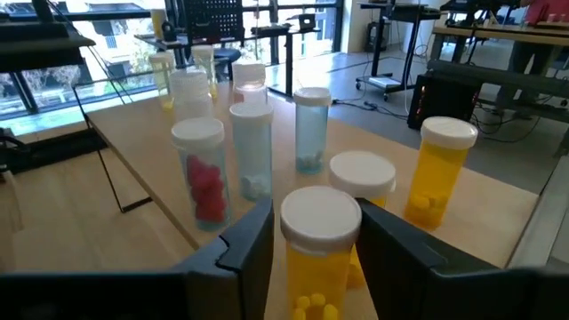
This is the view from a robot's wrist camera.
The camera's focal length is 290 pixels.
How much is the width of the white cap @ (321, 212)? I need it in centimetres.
2.5 centimetres

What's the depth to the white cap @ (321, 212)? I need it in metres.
0.091 metres

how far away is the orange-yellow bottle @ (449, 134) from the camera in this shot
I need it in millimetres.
142 millimetres

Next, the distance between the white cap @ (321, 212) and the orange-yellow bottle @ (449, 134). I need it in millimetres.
91 millimetres

